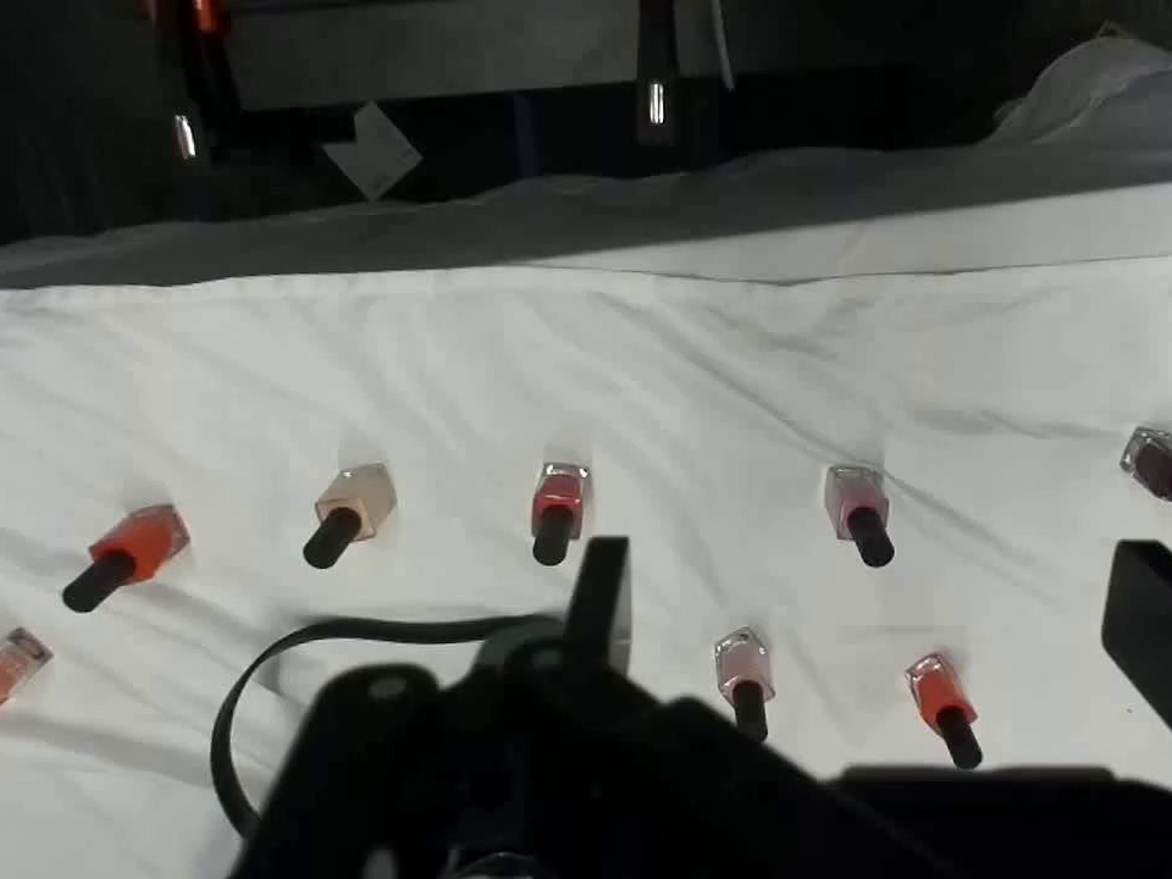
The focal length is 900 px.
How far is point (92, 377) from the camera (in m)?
0.49
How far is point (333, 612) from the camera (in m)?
0.55
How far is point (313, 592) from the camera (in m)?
0.55
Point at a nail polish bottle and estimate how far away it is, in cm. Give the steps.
Pixel: (148, 538)
Edges: (68, 606), (177, 514)
Apparent size = √((177 - 68)² + (606 - 514)²) = 143 px
True size ≈ 7.5 cm
Distance = focal length × true size / apparent size = 900 × 7.5 / 143 = 47.2 cm
